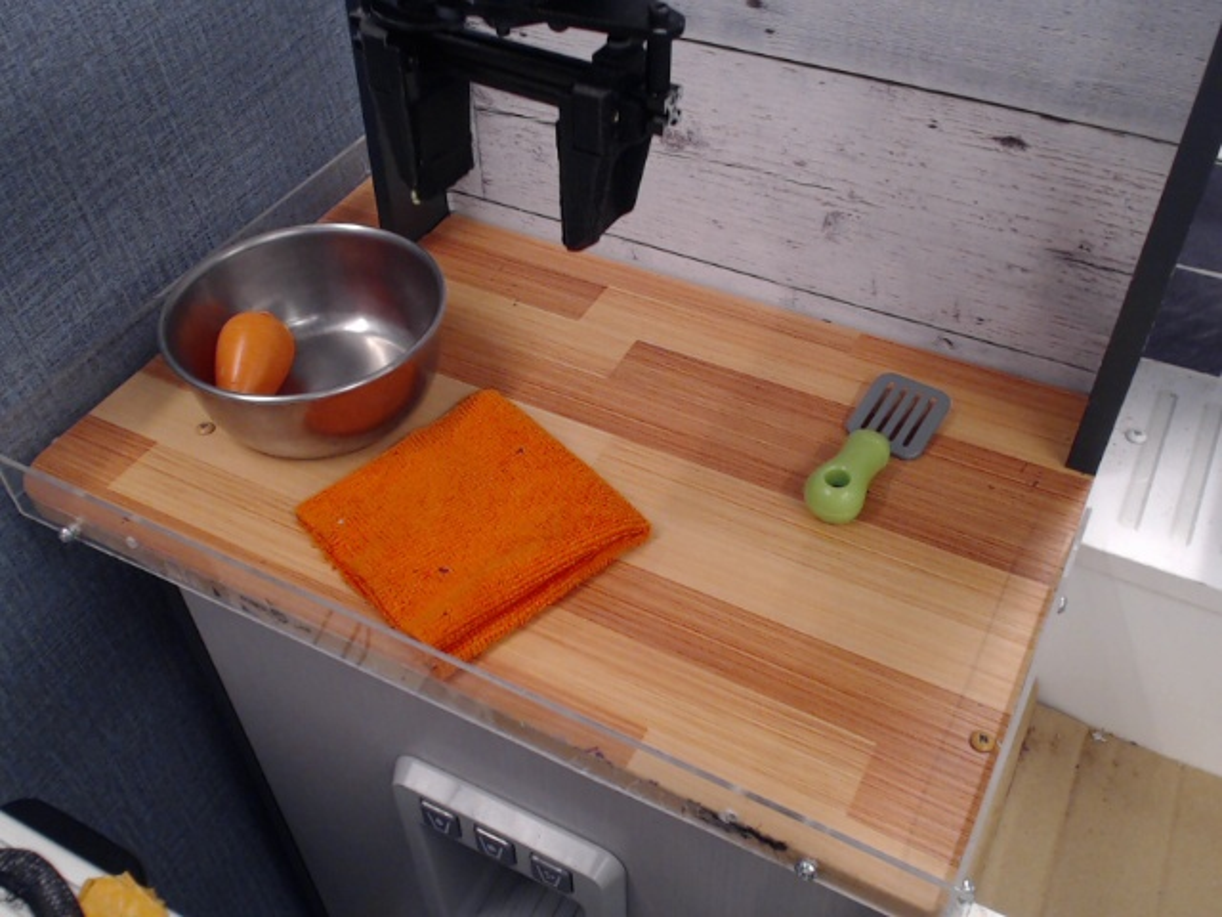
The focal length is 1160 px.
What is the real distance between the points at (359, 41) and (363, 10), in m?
0.009
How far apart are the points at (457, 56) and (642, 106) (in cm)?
5.8
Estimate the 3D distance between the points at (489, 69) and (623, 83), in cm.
4.2
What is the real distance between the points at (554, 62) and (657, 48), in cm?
3.5
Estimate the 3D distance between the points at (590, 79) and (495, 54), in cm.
3.5
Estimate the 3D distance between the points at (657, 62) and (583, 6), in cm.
2.4
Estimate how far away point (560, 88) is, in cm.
30.8
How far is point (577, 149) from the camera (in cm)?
30.6
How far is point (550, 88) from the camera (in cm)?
31.0
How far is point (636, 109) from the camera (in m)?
0.300
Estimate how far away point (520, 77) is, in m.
0.313
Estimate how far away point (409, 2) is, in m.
0.322
